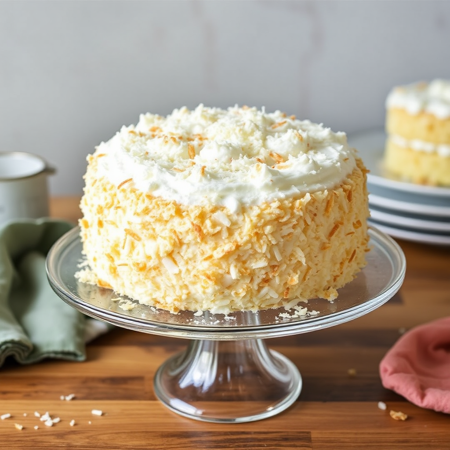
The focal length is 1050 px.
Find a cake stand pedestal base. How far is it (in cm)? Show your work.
Position in the image: (227, 382)
Edge pixels: (154, 382), (300, 380)
Size in pixels = √((300 - 154)² + (382 - 380)²) = 146 px
Real size ≈ 11.9 cm
Depth = focal length · real size / size in pixels = 1050 · 11.9 / 146 = 85.6 cm
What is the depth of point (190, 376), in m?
0.861
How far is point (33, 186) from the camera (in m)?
1.098
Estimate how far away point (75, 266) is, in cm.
85.7
